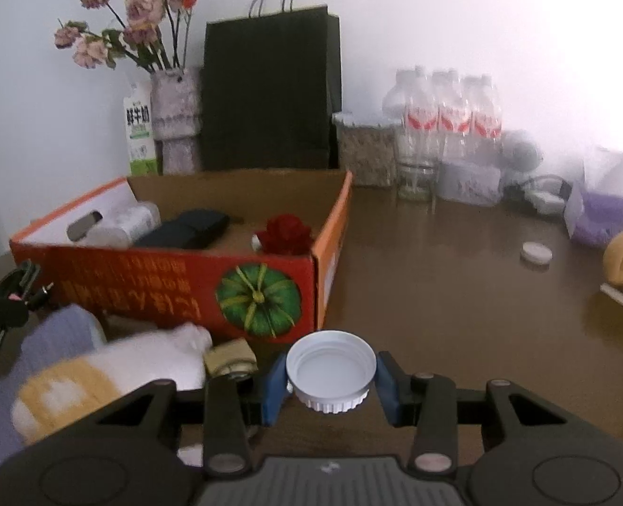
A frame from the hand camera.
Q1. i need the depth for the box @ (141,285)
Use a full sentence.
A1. The scene depth at the box @ (141,285) is 24.3 cm.

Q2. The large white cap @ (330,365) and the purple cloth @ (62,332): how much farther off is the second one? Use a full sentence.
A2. The range offset of the purple cloth @ (62,332) beyond the large white cap @ (330,365) is 4.7 cm.

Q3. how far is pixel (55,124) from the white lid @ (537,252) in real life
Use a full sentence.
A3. distance from the white lid @ (537,252) to pixel (55,124) is roughly 129.9 cm

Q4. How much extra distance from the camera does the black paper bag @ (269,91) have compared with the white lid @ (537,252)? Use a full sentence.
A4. Relative to the white lid @ (537,252), the black paper bag @ (269,91) is further back by 22.0 cm.

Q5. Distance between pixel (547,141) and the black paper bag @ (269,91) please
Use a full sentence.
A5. A string stretched from pixel (547,141) to the black paper bag @ (269,91) would measure 54.9 cm.

